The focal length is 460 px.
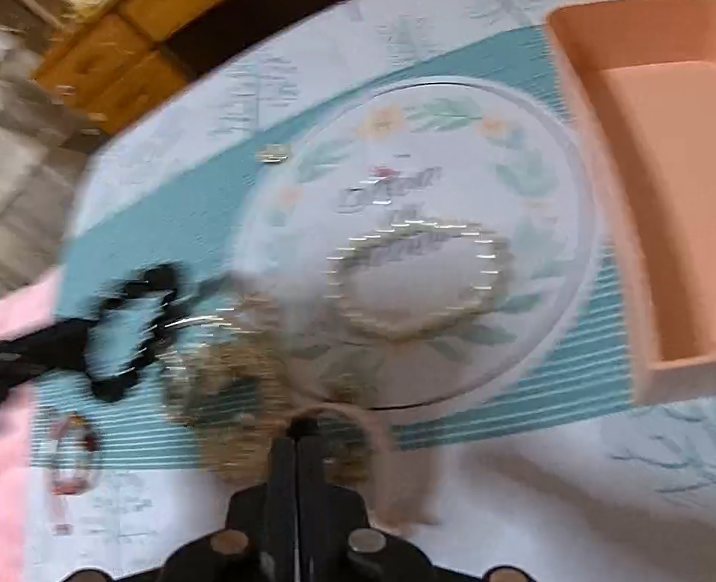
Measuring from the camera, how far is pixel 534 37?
0.779 ft

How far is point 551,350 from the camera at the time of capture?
0.166m

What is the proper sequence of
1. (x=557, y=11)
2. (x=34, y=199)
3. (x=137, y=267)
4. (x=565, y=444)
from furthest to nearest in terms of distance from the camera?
(x=34, y=199) → (x=137, y=267) → (x=557, y=11) → (x=565, y=444)

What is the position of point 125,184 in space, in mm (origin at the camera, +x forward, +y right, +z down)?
(386, -216, -105)

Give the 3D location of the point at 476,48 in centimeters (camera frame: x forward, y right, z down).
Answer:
(25.4, 7.9, -15.3)

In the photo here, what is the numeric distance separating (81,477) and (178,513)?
104 mm

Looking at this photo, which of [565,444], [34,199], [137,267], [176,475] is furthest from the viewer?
[34,199]

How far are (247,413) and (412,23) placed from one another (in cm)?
28.5

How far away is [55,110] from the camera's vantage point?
40.89 inches

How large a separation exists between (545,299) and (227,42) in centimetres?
102.0

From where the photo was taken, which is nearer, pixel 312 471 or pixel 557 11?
pixel 312 471

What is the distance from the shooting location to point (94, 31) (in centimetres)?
81.6

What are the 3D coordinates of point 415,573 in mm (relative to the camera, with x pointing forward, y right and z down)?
(65, 11, 46)

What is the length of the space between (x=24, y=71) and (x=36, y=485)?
126.4 cm

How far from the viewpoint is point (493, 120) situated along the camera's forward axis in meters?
0.224

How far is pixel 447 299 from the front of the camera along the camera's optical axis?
0.195 m

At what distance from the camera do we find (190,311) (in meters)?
0.264

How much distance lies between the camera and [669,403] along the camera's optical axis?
0.136m

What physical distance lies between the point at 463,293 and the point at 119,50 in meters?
1.081

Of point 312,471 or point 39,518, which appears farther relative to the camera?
point 39,518

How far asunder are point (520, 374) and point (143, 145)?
1.321 ft

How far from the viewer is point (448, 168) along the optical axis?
0.734 ft
